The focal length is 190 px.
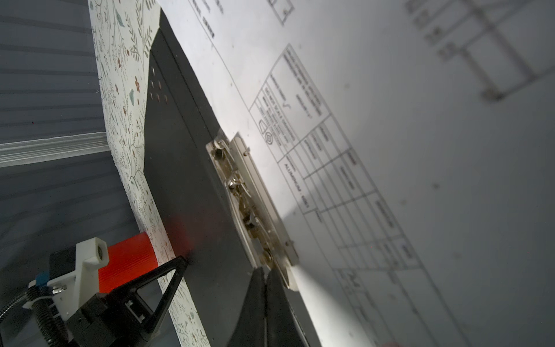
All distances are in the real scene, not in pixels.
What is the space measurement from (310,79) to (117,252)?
0.577m

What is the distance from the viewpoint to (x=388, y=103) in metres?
0.054

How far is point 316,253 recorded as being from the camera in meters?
0.089

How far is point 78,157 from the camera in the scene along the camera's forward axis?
64.1 cm

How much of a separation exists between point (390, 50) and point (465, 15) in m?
0.014

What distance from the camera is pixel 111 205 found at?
2.080 ft

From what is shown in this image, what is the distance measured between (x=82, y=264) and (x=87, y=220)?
0.498 m

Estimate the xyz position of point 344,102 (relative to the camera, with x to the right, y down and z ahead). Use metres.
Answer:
(0.024, -0.020, 0.061)

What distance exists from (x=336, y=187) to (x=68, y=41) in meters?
0.621

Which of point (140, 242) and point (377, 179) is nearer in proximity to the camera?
point (377, 179)

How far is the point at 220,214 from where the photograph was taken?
0.486ft

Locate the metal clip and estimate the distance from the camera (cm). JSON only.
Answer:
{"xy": [252, 207], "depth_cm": 11.3}

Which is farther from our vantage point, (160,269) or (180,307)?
(180,307)

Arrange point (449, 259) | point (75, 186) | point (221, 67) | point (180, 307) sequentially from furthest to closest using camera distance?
point (75, 186) → point (180, 307) → point (221, 67) → point (449, 259)

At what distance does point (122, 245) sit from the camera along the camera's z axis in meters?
0.476

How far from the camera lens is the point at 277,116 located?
0.082 meters

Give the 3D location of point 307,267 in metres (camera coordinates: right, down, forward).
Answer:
(0.020, 0.045, 0.096)

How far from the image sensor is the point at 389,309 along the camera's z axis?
70mm
